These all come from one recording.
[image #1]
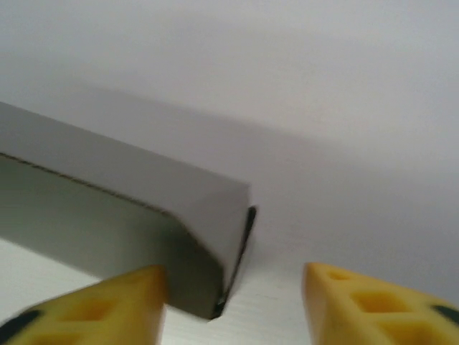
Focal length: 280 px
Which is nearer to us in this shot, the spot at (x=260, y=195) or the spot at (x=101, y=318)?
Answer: The spot at (x=101, y=318)
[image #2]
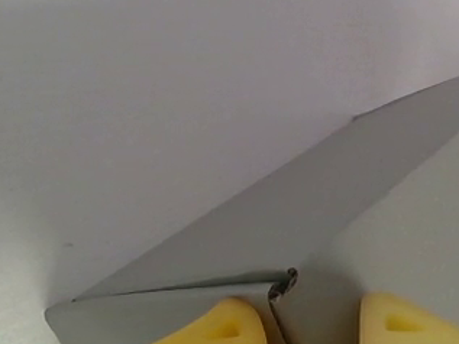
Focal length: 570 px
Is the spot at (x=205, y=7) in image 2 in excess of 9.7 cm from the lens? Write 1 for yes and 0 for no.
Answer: 1
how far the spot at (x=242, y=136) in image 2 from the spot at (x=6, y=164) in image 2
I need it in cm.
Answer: 8.1 cm
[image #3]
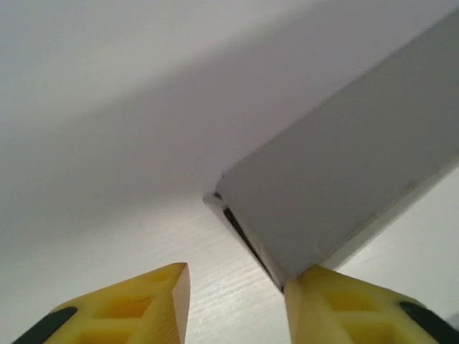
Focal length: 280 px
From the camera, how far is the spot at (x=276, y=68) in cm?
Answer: 20.1 cm
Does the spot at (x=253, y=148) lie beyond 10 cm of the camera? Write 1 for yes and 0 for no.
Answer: 1
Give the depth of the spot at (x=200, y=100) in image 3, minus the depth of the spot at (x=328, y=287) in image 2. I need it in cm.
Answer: 9.8 cm
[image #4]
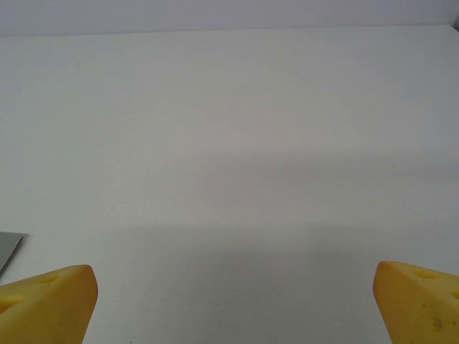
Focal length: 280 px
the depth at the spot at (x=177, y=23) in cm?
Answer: 39.5 cm
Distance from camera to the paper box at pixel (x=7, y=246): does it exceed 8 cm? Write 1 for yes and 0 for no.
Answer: 1
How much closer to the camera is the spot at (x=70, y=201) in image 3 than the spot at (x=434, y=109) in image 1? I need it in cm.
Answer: 4.5 cm
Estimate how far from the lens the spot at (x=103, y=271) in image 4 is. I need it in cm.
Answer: 17.2 cm
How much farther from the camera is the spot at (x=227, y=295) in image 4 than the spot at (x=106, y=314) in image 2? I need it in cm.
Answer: 2.6 cm
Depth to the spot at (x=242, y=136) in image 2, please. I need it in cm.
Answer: 20.6 cm
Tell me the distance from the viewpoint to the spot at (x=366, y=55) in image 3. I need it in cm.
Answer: 21.4 cm
